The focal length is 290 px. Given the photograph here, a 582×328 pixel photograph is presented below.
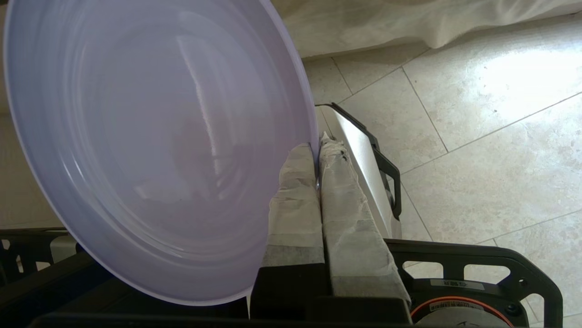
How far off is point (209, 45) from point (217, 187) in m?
0.086

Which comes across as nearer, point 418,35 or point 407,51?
point 418,35

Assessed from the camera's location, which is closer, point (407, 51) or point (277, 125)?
point (277, 125)

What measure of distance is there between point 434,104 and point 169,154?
0.959 metres

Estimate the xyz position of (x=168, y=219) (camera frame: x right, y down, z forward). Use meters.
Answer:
(-0.086, 0.037, 0.201)

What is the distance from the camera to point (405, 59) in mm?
958

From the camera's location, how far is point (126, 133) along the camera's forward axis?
195 millimetres

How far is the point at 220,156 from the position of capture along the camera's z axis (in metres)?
0.185

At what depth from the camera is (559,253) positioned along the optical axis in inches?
36.74

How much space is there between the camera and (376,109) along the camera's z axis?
3.360 ft

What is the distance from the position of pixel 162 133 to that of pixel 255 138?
2.70 inches

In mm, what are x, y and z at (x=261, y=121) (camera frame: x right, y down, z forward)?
(-17, -24, 162)

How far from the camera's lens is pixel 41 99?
175 mm

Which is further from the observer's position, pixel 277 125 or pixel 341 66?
pixel 341 66

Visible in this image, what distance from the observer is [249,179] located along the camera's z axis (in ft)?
0.586

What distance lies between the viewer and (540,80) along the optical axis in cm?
85.3

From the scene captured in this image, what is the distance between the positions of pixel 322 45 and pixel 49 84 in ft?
2.047

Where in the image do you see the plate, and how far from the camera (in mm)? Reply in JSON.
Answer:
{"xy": [150, 150], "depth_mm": 197}
